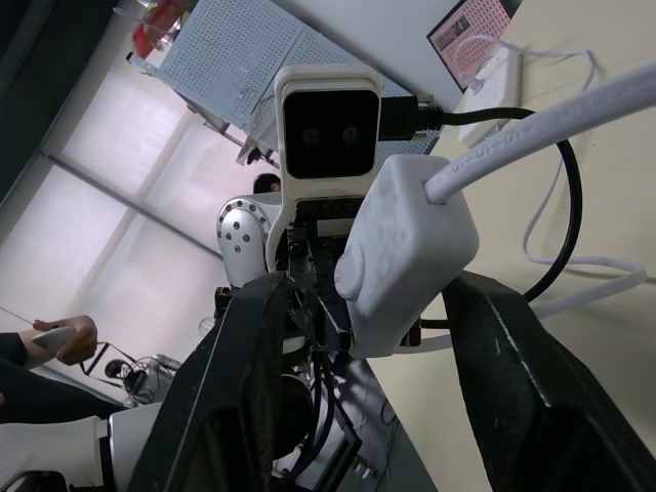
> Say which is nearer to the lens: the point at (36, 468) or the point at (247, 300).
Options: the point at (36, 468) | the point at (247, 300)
the point at (247, 300)
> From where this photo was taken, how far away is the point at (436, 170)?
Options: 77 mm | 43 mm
77 mm
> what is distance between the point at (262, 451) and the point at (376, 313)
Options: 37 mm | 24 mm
37 mm
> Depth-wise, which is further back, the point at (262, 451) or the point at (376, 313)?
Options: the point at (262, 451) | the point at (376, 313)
the point at (376, 313)
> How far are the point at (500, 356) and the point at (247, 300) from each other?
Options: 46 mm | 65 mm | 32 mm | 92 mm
46 mm
